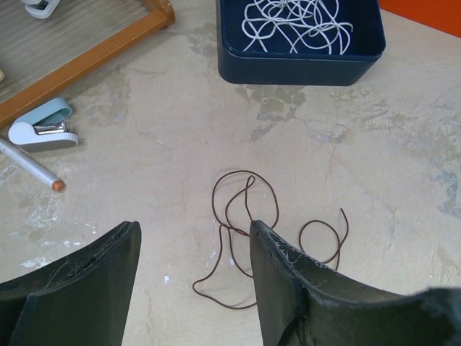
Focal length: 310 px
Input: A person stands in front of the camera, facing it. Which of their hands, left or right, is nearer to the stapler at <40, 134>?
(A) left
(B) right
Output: B
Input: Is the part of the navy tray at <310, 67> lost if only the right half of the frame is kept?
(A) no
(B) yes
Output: A
